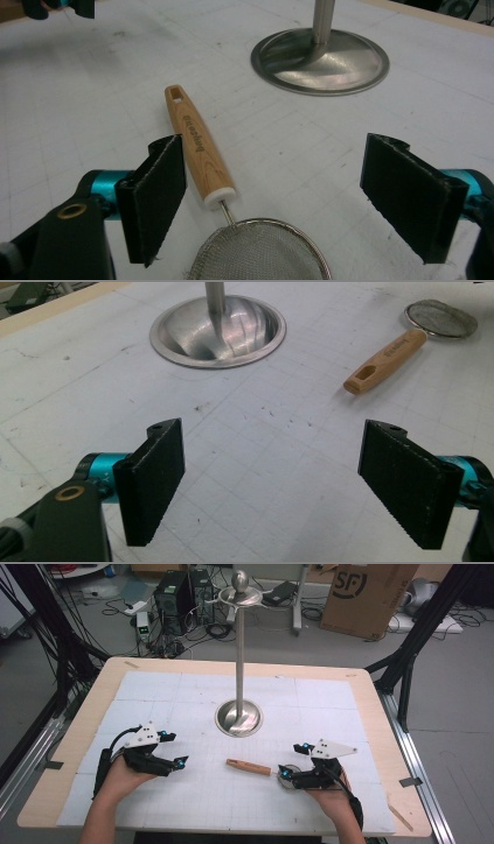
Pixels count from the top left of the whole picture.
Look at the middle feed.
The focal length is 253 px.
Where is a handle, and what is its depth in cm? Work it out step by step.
Position in the image: (385, 353)
Endpoints: (379, 352), (393, 371)
Size in pixels = √((393 − 379)² + (371 − 352)²) = 24 px
True size ≈ 2.0 cm
Distance = focal length × true size ÷ size in pixels = 253 × 2.0 ÷ 24 = 21.1 cm
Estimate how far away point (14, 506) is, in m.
0.15
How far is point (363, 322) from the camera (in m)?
0.29
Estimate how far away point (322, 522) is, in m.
0.15
